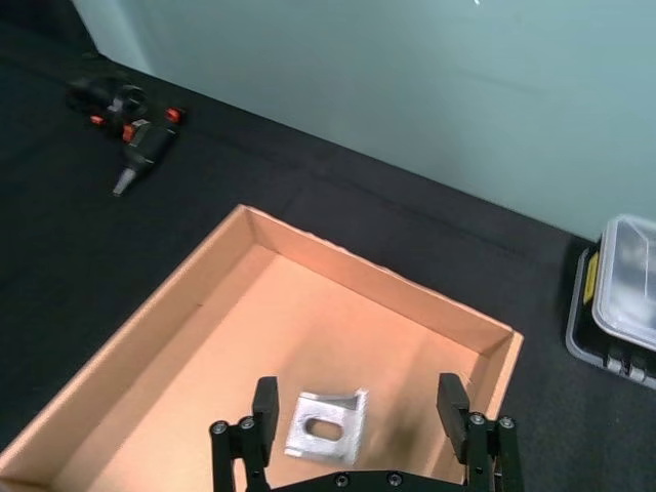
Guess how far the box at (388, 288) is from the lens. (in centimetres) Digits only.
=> 27
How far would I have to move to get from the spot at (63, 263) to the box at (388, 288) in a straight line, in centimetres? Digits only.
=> 25
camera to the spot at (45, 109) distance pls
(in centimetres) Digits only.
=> 43
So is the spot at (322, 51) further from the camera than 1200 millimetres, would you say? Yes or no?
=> no
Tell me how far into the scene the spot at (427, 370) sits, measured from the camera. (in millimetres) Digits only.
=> 256
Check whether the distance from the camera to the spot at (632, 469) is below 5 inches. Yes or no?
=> no
